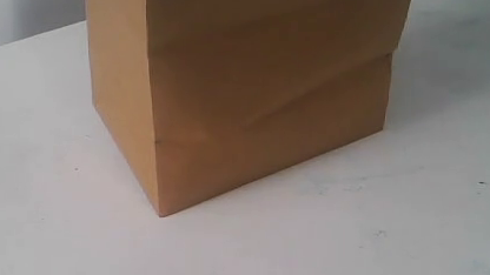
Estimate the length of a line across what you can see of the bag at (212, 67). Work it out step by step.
Physical size ≈ 24.3 cm
Edge pixels: (91, 67), (390, 67)
Apparent size = 390 − 91 = 299 px
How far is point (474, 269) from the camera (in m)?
0.351
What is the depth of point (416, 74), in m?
0.579
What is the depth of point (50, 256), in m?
0.398
